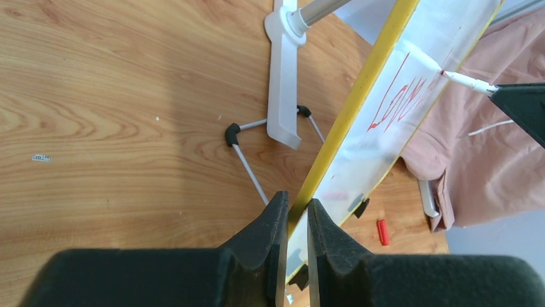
- With a dark bar growing down from the image's top, would the tiny white tag near (39, 158) stay uncovered longer than the white marker near (478, 85)?
= yes
- Using a depth slice that isolates whichever of the tiny white tag near (39, 158) and the white marker near (478, 85) is nearer, would the slice exclude the white marker near (478, 85)?
= yes
- Suppose both were swapped for identical balls at the same spots. Which ball would appear tinier, the white marker near (478, 85) or the tiny white tag near (39, 158)?
= the white marker
- Which half, top or bottom, does the white marker near (478, 85) occupy after the frame is given a three-quarter turn anticlockwise?
= bottom
- Which direction, left or right, in the image should the tiny white tag near (39, 158) be carried to place it onto the white marker near (478, 85)?
= right
